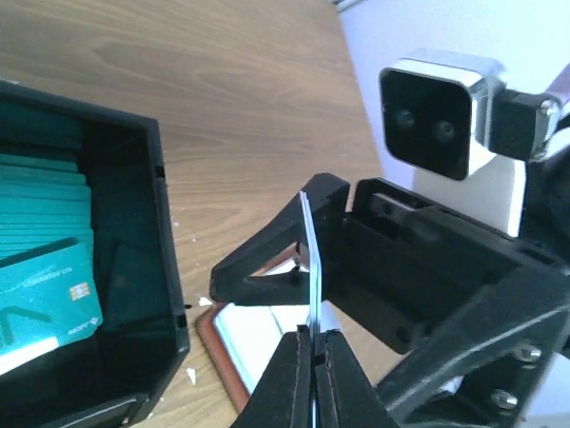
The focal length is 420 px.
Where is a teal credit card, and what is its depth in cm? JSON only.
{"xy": [37, 304], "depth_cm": 23.0}
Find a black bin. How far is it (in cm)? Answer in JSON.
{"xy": [98, 385], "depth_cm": 25.9}
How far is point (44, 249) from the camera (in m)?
0.240
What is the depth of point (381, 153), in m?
0.834
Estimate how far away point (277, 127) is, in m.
0.521
